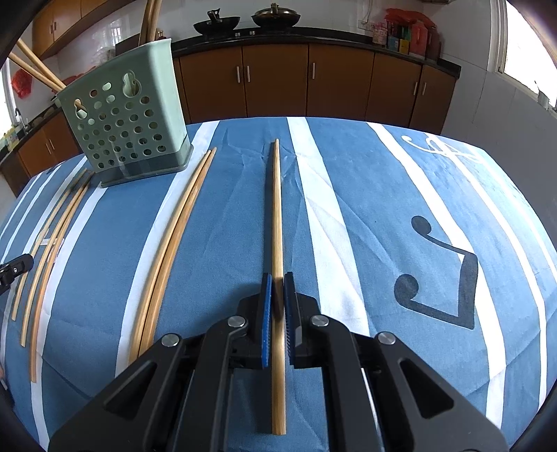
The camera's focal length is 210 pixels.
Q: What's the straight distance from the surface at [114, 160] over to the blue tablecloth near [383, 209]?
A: Approximately 28.2 centimetres
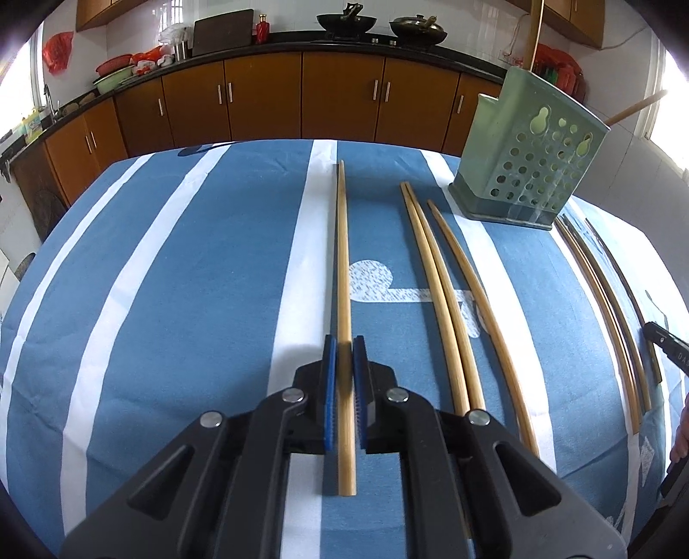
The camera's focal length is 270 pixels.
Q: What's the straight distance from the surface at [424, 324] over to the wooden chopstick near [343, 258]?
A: Approximately 6.2 centimetres
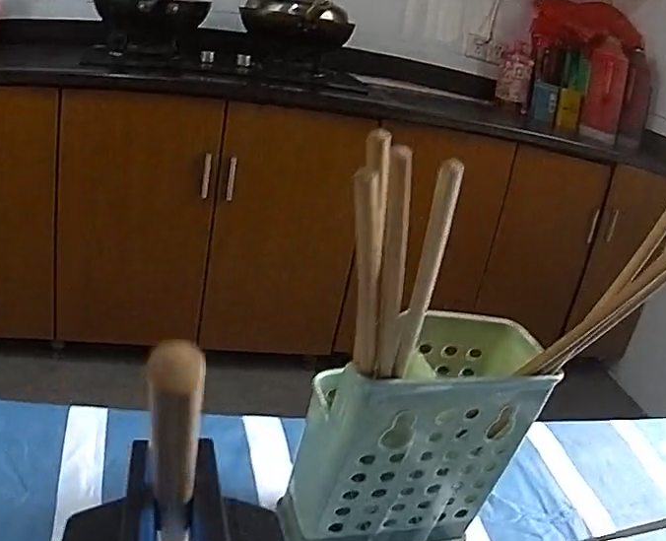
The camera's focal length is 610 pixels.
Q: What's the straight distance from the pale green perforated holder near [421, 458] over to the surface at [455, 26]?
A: Approximately 192.6 centimetres
